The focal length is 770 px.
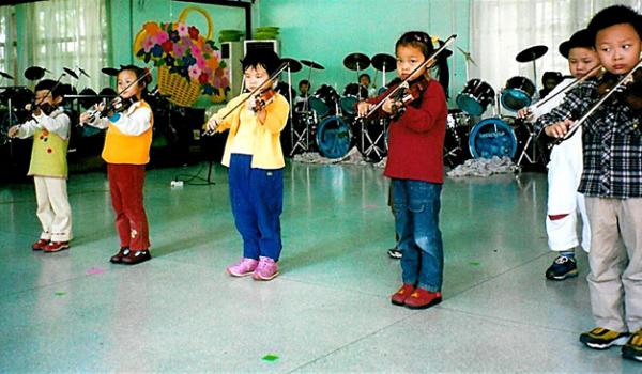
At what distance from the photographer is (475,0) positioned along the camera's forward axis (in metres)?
10.3

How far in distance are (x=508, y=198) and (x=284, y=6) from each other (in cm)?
685

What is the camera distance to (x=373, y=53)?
448 inches

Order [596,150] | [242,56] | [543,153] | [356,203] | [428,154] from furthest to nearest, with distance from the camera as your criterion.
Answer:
1. [242,56]
2. [543,153]
3. [356,203]
4. [428,154]
5. [596,150]

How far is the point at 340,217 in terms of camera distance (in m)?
5.86

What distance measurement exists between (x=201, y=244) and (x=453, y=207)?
2.26 meters

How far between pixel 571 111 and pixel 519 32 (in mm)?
7603

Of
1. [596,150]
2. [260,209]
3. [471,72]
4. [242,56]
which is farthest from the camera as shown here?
[242,56]

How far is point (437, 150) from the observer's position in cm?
331

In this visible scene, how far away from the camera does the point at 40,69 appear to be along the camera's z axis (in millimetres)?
10289

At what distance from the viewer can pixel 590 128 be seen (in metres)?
2.77

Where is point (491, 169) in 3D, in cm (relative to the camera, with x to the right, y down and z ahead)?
(195, -20, 880)

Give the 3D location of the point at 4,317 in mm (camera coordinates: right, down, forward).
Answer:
(-1367, 567, 3324)

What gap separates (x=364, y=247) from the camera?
4723 mm

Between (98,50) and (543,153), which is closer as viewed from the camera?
(543,153)

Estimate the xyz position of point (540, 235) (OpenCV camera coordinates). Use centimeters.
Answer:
(142, 31, 495)

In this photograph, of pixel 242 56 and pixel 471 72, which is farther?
pixel 242 56

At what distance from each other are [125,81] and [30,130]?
0.80 m

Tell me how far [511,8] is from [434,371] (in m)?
8.26

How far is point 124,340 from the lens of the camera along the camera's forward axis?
9.79 ft

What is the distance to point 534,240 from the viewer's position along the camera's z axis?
478 centimetres

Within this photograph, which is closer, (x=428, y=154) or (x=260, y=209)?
(x=428, y=154)

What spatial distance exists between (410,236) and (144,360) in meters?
1.27
